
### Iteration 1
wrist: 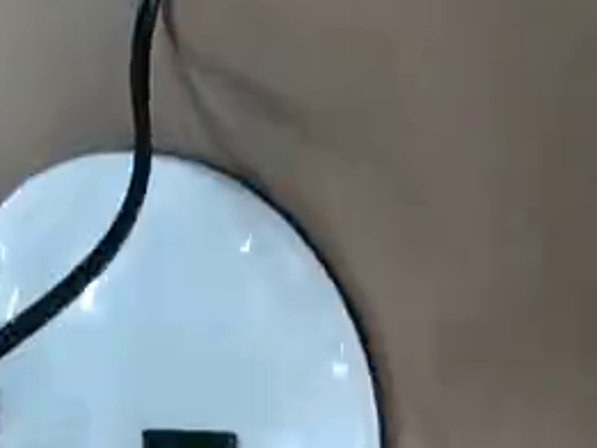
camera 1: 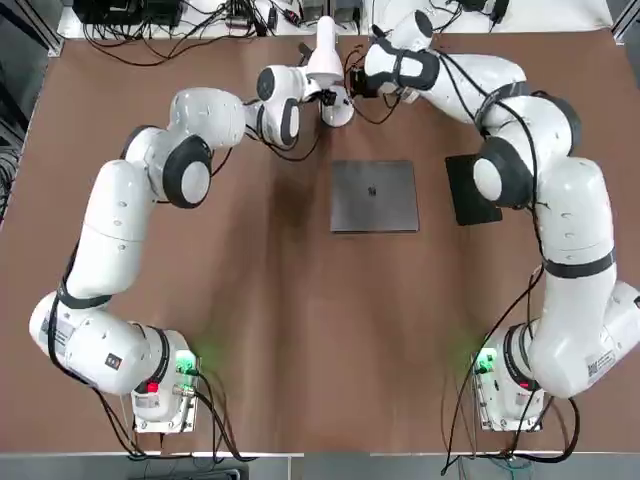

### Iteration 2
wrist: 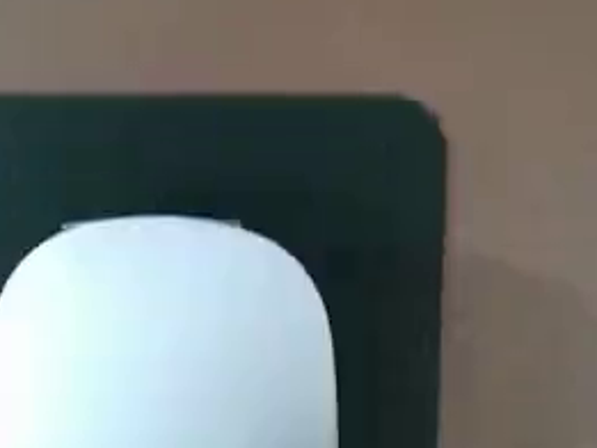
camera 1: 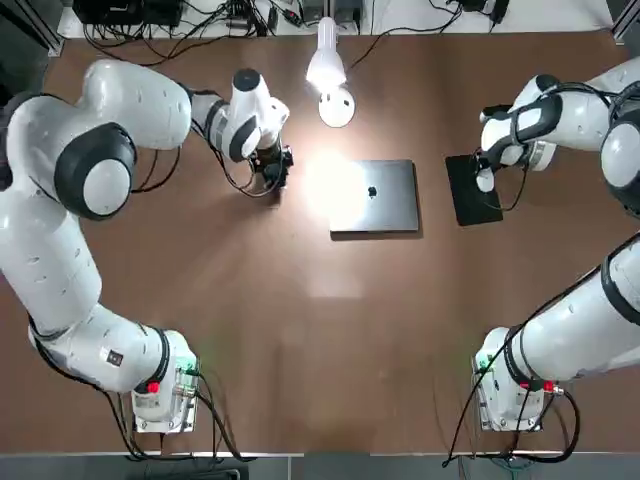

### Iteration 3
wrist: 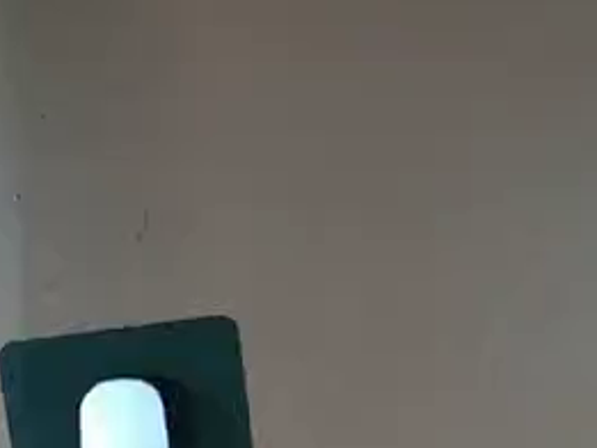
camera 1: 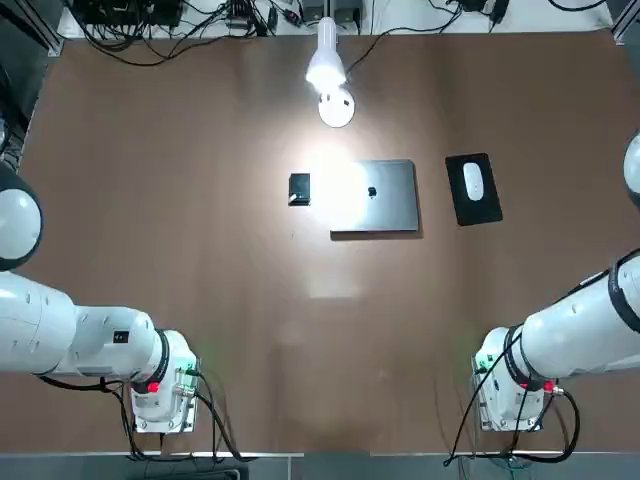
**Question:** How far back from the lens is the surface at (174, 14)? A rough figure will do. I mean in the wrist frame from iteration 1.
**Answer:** approximately 23 centimeters

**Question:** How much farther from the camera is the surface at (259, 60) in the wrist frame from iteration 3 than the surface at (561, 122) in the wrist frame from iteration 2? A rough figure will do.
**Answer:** 41 centimeters

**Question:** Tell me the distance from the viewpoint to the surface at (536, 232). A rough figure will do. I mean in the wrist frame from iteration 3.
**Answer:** approximately 61 centimeters

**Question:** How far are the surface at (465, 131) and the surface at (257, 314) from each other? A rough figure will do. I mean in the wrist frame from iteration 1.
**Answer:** approximately 6 centimeters

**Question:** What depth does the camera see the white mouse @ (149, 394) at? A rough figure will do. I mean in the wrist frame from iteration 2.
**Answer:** approximately 14 centimeters

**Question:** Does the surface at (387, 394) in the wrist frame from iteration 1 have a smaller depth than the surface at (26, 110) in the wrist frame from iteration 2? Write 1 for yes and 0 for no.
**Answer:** 0

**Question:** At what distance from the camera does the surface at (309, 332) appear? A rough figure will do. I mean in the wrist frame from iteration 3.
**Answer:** approximately 60 centimeters

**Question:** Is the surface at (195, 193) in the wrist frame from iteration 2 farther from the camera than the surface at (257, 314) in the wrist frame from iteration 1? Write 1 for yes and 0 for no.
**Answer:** 0

